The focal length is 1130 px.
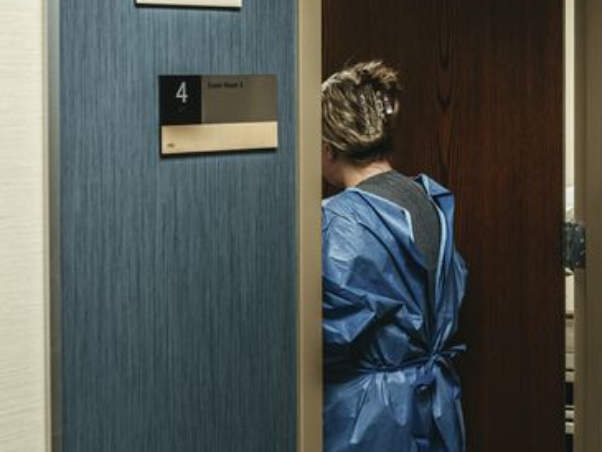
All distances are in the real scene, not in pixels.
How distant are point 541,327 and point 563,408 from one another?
0.21m

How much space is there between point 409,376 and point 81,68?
1002mm

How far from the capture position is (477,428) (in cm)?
272

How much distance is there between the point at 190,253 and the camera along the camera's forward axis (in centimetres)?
183

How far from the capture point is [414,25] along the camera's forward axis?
2681 millimetres

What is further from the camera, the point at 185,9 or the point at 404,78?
the point at 404,78

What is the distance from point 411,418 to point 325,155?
0.61 m

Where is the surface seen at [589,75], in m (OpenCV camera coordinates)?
(0.67, -0.35, 2.55)

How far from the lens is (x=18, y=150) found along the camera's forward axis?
167 centimetres

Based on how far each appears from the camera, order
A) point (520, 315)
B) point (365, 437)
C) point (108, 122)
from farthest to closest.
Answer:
point (520, 315)
point (365, 437)
point (108, 122)

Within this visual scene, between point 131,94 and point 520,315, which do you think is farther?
point 520,315

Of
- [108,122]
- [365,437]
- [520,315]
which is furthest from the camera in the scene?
[520,315]

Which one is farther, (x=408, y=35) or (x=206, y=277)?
(x=408, y=35)

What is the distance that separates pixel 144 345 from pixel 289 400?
1.01 ft

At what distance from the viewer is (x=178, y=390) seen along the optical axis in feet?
6.00

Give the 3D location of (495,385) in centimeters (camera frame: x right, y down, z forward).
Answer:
(47, 38, 269)

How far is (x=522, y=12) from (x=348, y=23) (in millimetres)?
456

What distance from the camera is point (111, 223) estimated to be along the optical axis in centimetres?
173

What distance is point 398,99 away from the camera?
257 centimetres

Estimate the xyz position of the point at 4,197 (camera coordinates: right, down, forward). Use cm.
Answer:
(-42, -4, 166)

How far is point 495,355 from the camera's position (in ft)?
8.81

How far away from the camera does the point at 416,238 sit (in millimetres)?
2348

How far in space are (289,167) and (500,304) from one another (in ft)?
3.08
